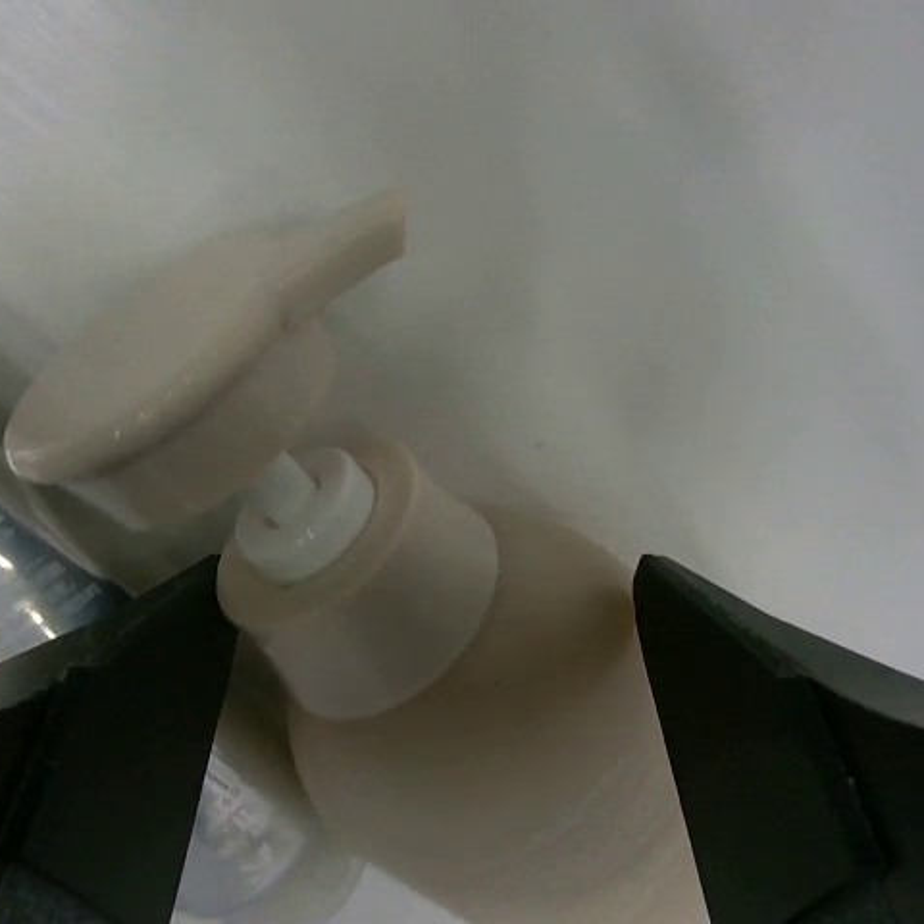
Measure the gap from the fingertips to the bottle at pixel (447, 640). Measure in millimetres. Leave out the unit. 26
